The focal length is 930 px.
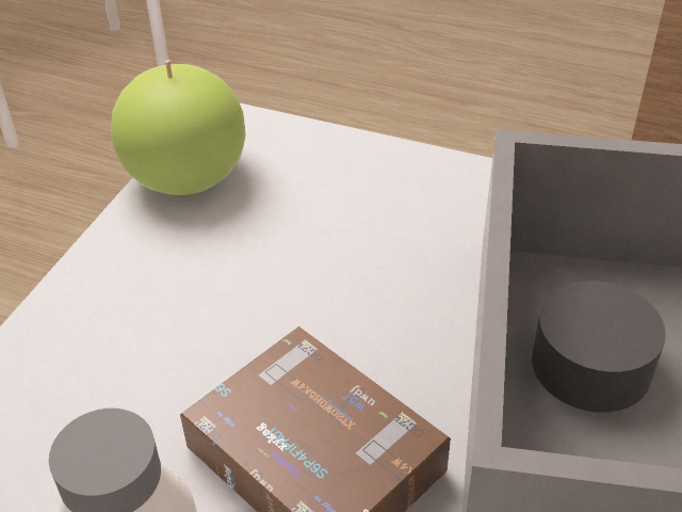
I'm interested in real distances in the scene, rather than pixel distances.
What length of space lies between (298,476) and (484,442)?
0.287 feet

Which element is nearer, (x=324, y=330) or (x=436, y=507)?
(x=436, y=507)

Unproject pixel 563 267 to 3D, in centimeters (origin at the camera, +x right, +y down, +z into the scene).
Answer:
(11.8, 0.6, 49.4)

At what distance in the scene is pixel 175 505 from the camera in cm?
28.3

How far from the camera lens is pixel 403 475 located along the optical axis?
0.377 meters

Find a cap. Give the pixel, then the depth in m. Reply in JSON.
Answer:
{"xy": [597, 346], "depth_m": 0.415}

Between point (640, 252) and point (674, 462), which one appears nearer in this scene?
point (674, 462)

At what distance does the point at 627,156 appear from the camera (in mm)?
451

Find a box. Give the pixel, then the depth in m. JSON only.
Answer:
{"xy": [313, 435], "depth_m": 0.392}

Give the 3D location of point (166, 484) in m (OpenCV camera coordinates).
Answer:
(-0.053, 0.069, 0.282)

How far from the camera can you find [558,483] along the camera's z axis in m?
0.319

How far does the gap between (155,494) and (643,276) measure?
308 millimetres

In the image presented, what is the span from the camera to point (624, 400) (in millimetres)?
421

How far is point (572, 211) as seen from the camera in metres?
0.479

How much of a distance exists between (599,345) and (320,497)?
0.144 meters

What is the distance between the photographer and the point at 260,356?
0.424 metres

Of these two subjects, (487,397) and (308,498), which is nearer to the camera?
(487,397)

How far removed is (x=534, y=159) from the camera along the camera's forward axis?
461 mm

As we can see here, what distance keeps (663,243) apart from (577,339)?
10.0cm
